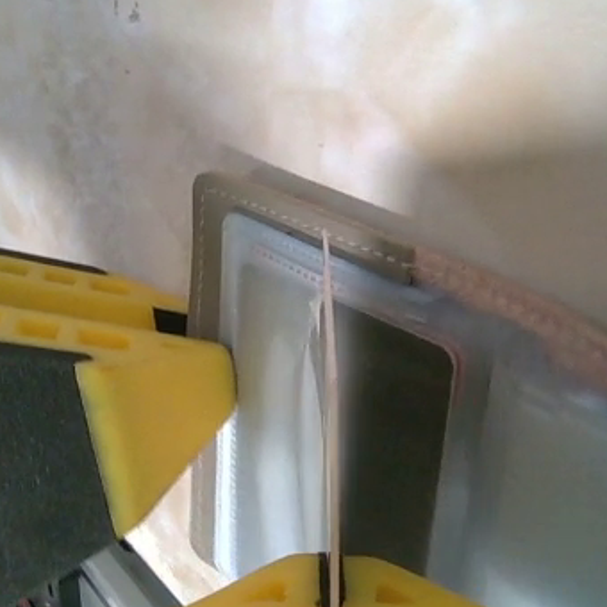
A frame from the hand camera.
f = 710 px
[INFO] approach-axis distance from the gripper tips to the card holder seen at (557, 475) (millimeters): 15
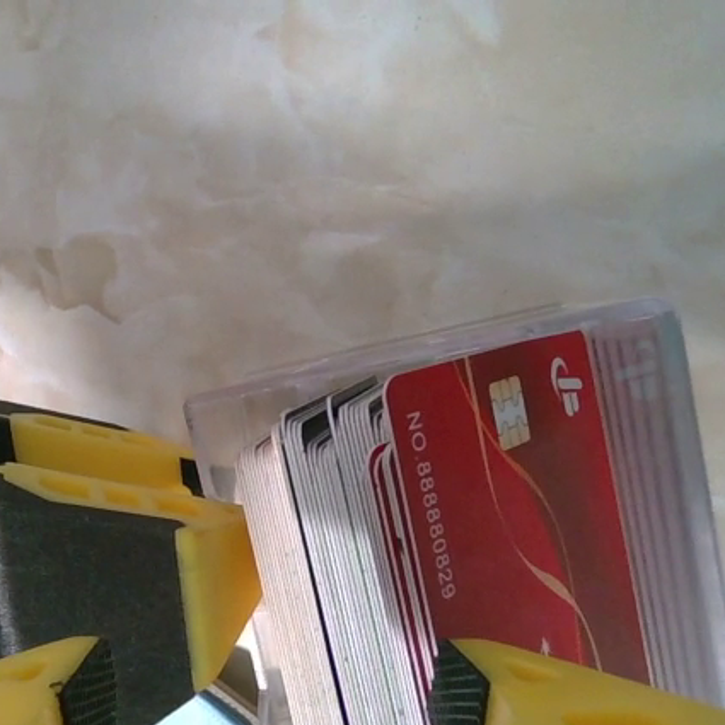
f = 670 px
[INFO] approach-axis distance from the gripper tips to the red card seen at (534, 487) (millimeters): 22
